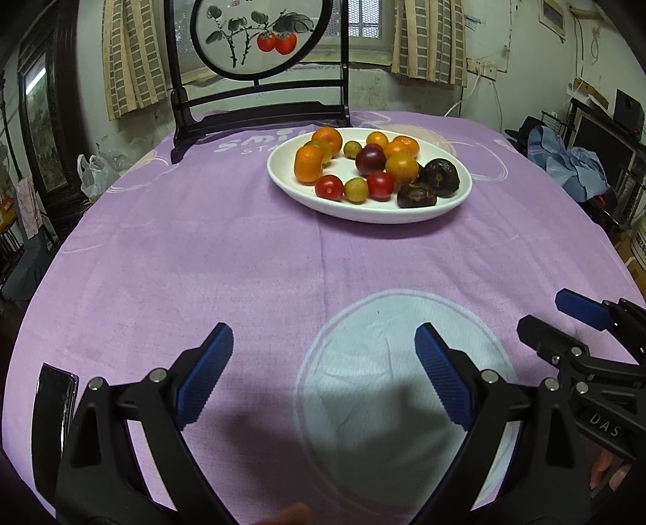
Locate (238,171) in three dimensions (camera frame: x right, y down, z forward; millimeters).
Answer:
(-122, -122, 329)

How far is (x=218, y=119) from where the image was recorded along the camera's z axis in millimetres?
429

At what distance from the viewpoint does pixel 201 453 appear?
0.100m

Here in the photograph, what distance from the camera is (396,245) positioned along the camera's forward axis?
8.76 inches

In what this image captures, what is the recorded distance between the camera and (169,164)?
1.265 feet

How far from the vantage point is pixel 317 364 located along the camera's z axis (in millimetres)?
148

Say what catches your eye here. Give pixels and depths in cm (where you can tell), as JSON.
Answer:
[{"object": "dark phone", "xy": [60, 391]}, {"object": "plastic bag", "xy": [94, 173]}, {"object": "white oval plate", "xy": [363, 213], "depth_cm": 20.5}, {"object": "black-framed round screen", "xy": [258, 36]}, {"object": "dark plum", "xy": [370, 160], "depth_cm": 28.1}]

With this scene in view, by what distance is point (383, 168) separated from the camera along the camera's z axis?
0.287m

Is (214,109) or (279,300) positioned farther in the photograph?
(214,109)

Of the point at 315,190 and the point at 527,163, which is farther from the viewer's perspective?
the point at 527,163

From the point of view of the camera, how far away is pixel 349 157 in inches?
13.56

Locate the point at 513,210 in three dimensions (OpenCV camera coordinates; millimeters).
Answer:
(261, -63, 262)

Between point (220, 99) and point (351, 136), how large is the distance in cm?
27.7

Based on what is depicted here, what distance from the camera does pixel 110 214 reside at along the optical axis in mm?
265

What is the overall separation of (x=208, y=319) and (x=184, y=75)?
1178 mm

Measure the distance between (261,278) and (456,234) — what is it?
19.8 cm

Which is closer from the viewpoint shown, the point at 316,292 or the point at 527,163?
the point at 316,292

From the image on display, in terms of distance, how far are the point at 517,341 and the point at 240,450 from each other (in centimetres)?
21.1
